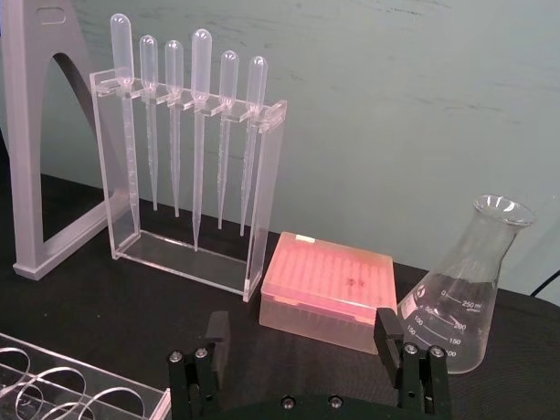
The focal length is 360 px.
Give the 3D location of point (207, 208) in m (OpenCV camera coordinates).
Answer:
(-0.158, -0.003, 0.787)

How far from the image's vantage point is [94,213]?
418mm

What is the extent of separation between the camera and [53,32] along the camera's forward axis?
0.288 meters

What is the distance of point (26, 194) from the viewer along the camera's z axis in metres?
0.308

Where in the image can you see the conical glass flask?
(465, 297)

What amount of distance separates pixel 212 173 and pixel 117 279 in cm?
42.9

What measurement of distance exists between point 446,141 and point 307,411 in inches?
25.29

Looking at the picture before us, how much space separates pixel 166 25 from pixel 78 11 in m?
0.176

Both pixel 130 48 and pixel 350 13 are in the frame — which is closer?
pixel 130 48

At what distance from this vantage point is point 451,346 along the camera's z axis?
29.3cm

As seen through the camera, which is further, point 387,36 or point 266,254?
point 387,36

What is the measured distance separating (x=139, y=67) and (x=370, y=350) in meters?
0.641

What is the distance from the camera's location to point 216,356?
137mm

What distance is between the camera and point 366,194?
28.46 inches

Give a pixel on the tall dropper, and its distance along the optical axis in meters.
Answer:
(129, 127), 0.317 meters

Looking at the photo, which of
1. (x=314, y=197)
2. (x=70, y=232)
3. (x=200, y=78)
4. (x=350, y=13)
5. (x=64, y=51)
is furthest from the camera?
(x=314, y=197)

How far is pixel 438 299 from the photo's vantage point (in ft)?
0.970

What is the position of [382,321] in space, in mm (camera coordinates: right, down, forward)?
(44, 48, 153)

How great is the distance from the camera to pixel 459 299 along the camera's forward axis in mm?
286
